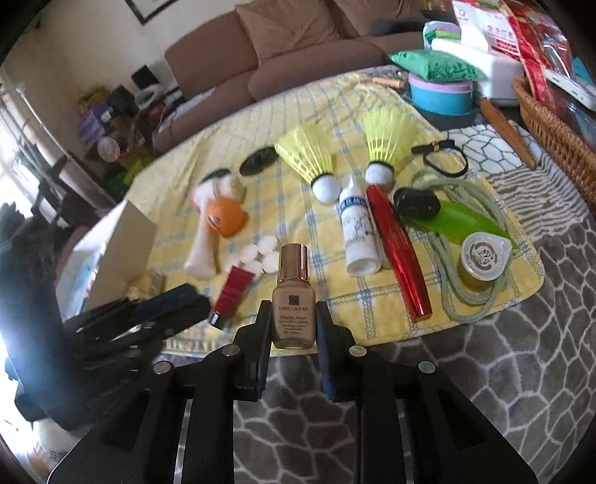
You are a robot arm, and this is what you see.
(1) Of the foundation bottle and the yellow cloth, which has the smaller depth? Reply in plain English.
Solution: The foundation bottle is closer to the camera.
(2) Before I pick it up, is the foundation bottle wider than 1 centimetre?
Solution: Yes.
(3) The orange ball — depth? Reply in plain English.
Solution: It's roughly 22.3 centimetres from the lens.
